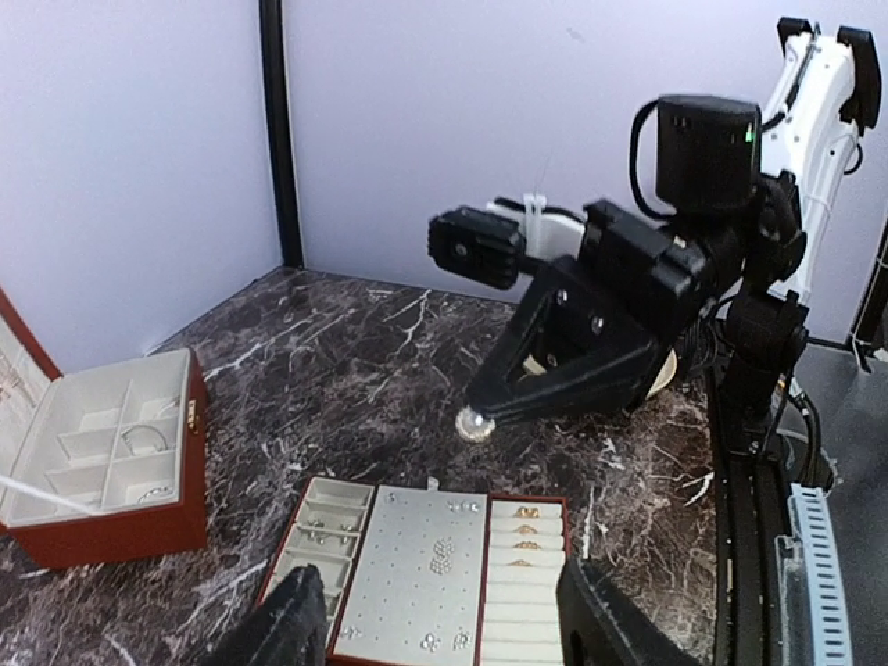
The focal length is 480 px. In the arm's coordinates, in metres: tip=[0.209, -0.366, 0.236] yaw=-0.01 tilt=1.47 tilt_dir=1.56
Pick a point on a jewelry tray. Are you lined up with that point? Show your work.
Jewelry tray: at (436, 576)
Spot straight below the gripper: below the picture
Gap right in the picture ≈ -0.004 m
Gap up in the picture ≈ 0.125 m
Picture right, in the arm's axes = (cos(yaw), sin(yaw)) = (cos(-0.01), sin(-0.01)) = (1.000, -0.010)
Picture up, in the arm's axes = (-sin(yaw), cos(yaw)) = (0.010, 1.000)
Move = gap right · picture right + gap up · picture up = -0.004 · (1.000, -0.010) + 0.125 · (0.010, 1.000) = (-0.003, 0.125) m
Goal = tip + move = (0.209, -0.366) + (-0.003, 0.125) = (0.206, -0.241) m
Length of the move = √((-0.003)² + 0.125²) = 0.125 m
Lined up (within 0.02 m)? 0.125 ≥ 0.02, so no
